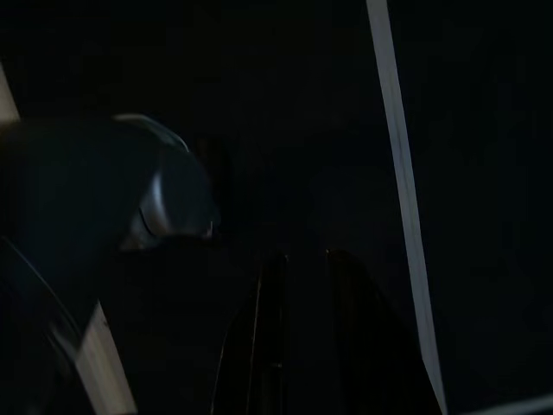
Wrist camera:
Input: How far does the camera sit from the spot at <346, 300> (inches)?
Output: About 3.2 inches
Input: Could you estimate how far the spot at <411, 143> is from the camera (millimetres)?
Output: About 612 millimetres
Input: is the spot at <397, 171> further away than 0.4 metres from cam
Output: Yes
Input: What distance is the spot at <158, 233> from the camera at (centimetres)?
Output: About 22.3 centimetres
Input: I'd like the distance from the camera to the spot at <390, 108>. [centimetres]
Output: About 60.2 centimetres
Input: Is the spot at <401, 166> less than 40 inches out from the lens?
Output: Yes
